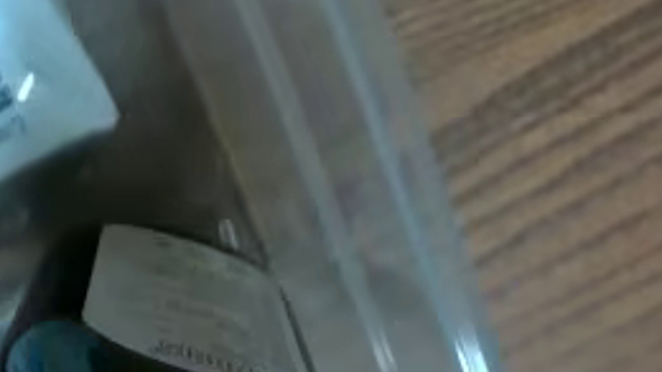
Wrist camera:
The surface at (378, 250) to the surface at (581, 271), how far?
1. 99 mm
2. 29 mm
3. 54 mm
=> 3.
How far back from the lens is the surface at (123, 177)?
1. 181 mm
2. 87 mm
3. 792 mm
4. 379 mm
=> 1.
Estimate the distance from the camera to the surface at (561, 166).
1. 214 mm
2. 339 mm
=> 1.
